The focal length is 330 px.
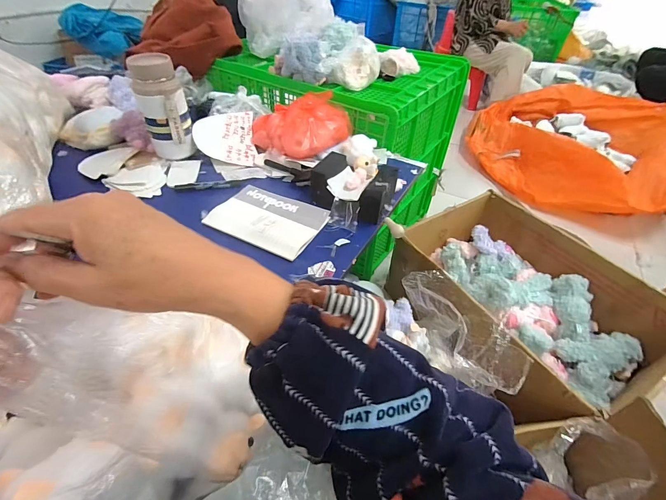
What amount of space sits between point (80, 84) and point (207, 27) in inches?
15.93

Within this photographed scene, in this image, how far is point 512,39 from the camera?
208.4cm

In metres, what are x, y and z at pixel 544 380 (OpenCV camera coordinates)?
(0.463, 0.285, 0.713)

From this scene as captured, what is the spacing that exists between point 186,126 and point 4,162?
35.1 centimetres

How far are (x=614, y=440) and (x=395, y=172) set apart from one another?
61.1cm

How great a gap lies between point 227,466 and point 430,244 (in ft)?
3.305

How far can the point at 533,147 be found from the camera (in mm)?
1747

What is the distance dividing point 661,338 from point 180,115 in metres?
1.351

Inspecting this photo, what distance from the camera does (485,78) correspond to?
2336 mm

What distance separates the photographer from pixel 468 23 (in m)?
2.087

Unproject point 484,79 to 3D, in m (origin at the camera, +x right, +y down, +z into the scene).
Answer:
(1.090, -1.227, 2.342)

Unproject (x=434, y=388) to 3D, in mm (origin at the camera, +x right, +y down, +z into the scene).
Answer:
(64, 87, 205)

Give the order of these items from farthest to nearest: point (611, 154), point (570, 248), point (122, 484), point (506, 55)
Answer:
point (506, 55)
point (611, 154)
point (570, 248)
point (122, 484)

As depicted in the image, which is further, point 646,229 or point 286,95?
point 646,229

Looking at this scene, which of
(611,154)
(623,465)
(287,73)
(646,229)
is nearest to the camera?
(623,465)

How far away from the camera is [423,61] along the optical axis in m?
1.067

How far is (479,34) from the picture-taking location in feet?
6.835

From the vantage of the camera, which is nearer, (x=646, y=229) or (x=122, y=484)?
(x=122, y=484)

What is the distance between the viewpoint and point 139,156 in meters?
0.745

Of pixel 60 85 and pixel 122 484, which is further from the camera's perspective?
pixel 60 85

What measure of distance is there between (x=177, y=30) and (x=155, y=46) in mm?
116

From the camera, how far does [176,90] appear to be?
675mm

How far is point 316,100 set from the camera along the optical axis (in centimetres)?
78.3
